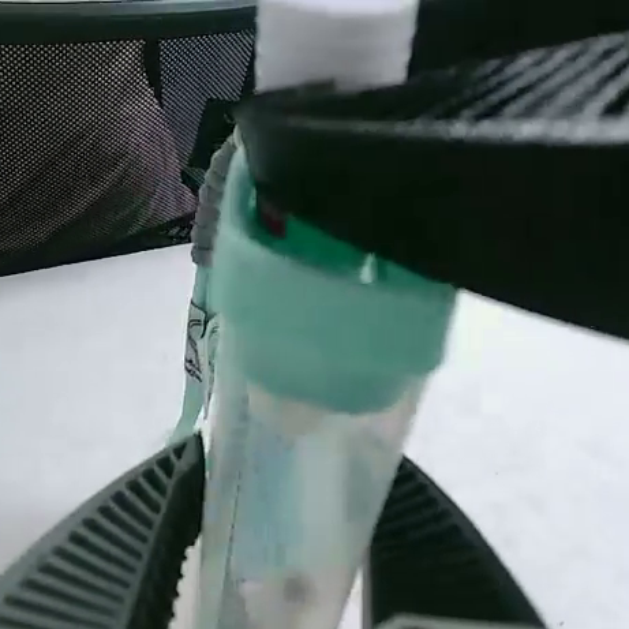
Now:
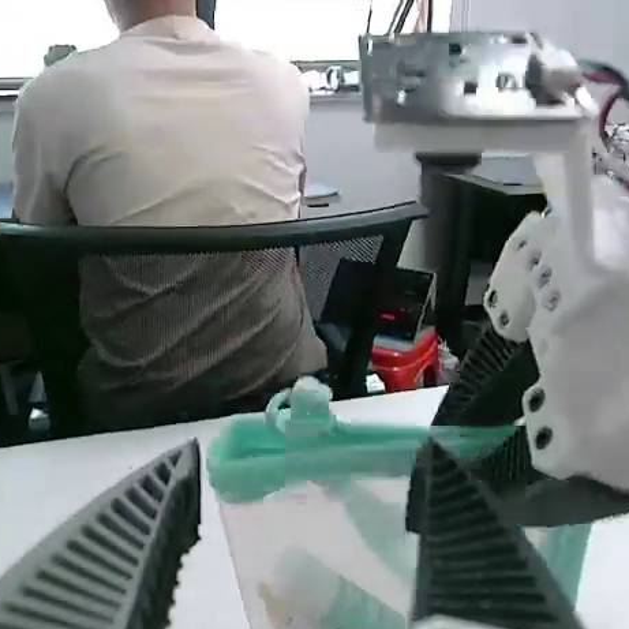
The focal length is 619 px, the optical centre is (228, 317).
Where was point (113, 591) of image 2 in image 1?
on the gripper
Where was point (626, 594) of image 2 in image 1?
[586, 447]
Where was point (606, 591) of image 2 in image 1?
[562, 446]
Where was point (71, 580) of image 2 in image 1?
on the gripper
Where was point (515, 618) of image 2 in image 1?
on the gripper
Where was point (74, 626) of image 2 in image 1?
on the gripper
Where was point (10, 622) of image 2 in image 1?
on the gripper
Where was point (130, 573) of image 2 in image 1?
on the gripper
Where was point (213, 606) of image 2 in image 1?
hidden
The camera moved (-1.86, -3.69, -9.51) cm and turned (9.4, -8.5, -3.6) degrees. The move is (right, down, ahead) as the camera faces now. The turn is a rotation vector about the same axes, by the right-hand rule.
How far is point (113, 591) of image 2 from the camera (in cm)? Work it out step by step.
In image 1: it moves with the camera, so can't triangulate
Depth by eye ≈ 8.6 cm
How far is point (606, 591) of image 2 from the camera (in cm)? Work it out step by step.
In image 1: (562, 446)
Lens distortion: small
With the camera's turn undone = (562, 446) rotated by (-9.4, 8.5, 3.6) degrees = (702, 604)
Shift in x = 702 − 606 = 96 px
Pixels from centre = 702 − 228 = 474 px
Depth = (focal length × move right − pixels from centre × move ahead) ÷ shift = (619 × (-1.86) − 474 × (-9.51)) ÷ 96 = (-1151.34 − (-4507.74)) ÷ 96 = 3356.4 ÷ 96 = 35.0 cm
